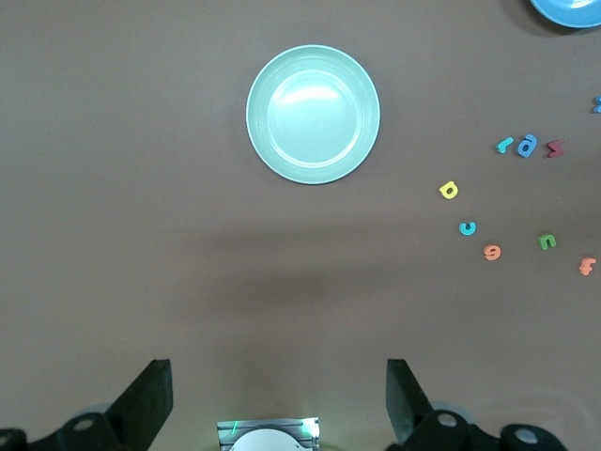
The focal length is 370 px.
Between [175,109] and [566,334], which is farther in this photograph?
[566,334]

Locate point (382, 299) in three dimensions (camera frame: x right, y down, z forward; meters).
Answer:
(0.138, 0.121, 0.634)

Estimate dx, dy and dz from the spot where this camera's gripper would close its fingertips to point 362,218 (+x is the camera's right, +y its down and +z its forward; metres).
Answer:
(0.108, -0.081, 0.436)

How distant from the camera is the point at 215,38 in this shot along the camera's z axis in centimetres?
53.1

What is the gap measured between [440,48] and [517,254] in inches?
14.24

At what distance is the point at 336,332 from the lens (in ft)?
2.123

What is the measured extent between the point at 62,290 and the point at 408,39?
69.5 cm

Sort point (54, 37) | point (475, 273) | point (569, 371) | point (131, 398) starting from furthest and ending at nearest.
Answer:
point (569, 371), point (475, 273), point (54, 37), point (131, 398)

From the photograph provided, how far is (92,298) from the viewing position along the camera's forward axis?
0.624 m

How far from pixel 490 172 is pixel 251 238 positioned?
1.327ft

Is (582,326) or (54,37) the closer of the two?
(54,37)

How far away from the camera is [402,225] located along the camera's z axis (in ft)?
1.984

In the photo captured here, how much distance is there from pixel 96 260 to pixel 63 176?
0.477ft

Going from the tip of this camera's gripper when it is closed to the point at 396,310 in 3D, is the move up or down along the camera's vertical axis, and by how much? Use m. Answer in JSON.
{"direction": "down", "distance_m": 0.080}

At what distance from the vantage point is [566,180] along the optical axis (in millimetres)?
591

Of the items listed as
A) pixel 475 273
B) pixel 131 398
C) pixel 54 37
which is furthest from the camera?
pixel 475 273

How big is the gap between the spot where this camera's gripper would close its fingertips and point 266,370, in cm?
53.9

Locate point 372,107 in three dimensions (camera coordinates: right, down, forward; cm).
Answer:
(10.2, -18.1, 53.9)

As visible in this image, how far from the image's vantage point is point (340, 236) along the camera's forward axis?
0.606 meters

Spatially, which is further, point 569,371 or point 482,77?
point 569,371

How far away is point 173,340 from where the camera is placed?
645mm

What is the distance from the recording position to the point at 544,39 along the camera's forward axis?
539 millimetres

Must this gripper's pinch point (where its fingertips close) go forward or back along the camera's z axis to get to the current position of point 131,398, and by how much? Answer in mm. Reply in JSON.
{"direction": "back", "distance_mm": 47}

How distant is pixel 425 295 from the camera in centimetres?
63.5

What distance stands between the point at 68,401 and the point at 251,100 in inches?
25.26

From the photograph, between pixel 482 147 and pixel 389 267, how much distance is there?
0.244m

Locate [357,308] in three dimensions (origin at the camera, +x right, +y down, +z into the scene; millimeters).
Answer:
(94, 138, 638)
